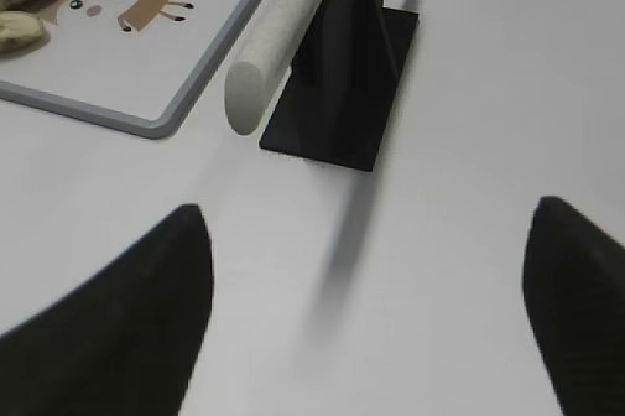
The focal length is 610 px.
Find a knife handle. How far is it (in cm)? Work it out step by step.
Location: (277, 35)
Edges: (257, 17), (301, 39)
Apparent size = √((301 − 257)² + (39 − 17)²) = 49 px
Physical size ≈ 2.3 cm
Depth = focal length × physical size / apparent size = 610 × 2.3 / 49 = 28.6 cm
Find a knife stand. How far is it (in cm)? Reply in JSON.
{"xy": [345, 60], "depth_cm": 39.2}
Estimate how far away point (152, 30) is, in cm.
48.2
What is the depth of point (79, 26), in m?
0.483
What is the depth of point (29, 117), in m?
0.429
